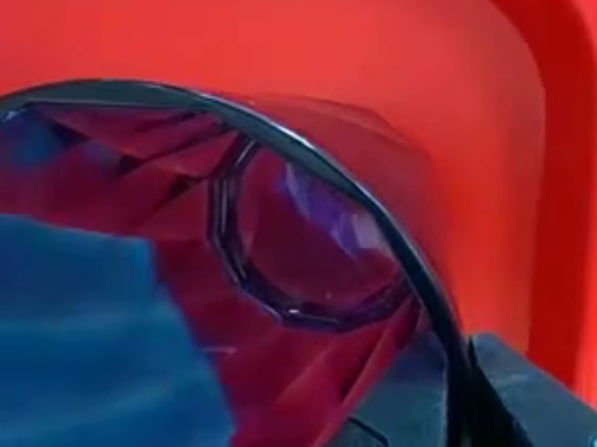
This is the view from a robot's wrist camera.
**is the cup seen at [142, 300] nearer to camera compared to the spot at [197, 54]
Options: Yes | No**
Yes

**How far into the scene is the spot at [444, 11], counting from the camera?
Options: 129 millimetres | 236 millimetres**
236 millimetres

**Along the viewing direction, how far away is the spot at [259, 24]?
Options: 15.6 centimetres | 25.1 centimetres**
25.1 centimetres

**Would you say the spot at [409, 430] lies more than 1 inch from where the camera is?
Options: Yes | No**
Yes

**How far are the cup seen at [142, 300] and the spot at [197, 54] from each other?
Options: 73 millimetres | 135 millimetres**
135 millimetres

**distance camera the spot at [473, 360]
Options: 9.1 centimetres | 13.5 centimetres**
9.1 centimetres

